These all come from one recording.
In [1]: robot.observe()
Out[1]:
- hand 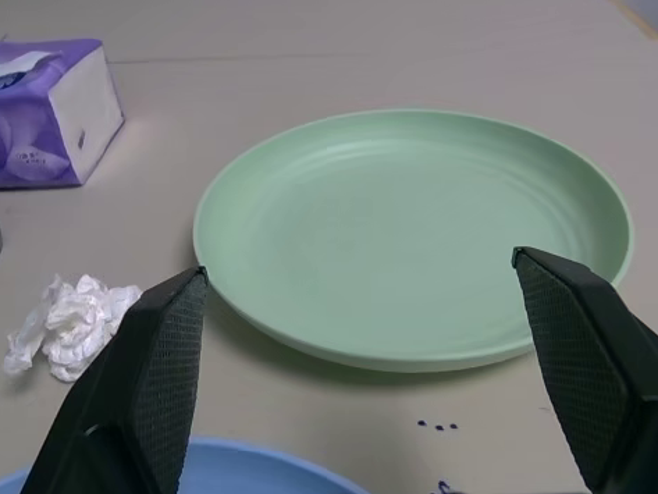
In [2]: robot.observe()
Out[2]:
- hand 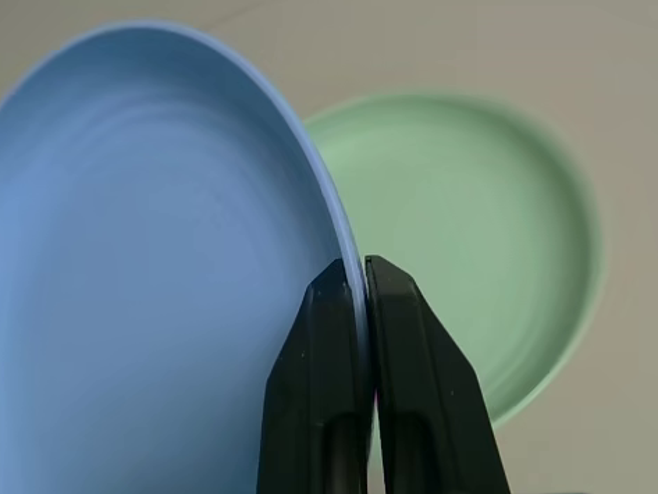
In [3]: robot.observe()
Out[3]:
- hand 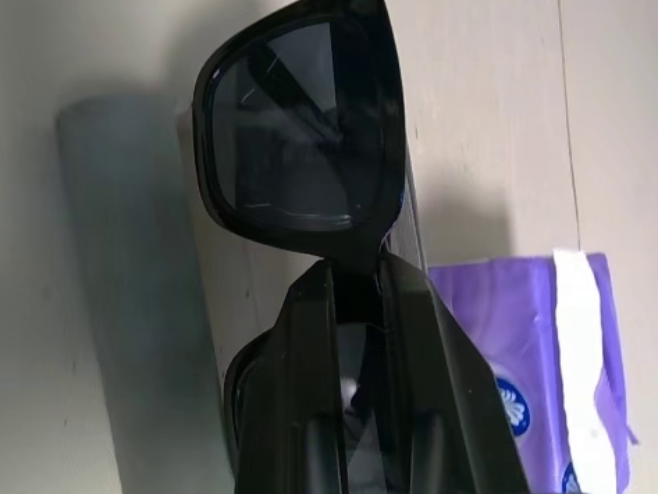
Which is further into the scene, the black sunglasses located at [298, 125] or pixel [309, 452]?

black sunglasses located at [298, 125]

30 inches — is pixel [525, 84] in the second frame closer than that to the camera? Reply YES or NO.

YES

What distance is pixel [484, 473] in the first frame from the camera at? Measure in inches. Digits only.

7.0

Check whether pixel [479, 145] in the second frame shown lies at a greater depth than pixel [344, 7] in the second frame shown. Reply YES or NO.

NO

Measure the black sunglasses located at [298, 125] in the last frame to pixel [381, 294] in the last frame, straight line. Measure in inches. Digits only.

1.8

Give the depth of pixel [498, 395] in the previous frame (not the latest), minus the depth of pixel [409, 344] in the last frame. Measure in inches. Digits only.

4.9

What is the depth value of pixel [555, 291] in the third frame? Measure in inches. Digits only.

8.7

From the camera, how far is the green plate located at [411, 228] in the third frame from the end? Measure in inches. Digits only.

10.6

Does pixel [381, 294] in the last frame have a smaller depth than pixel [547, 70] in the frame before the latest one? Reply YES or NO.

YES

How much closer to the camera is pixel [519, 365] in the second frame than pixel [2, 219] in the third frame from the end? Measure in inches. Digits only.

2.9

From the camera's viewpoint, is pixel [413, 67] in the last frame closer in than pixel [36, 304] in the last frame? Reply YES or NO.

NO

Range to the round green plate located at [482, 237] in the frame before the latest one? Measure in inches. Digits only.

10.2

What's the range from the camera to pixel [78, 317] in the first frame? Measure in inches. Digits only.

8.0

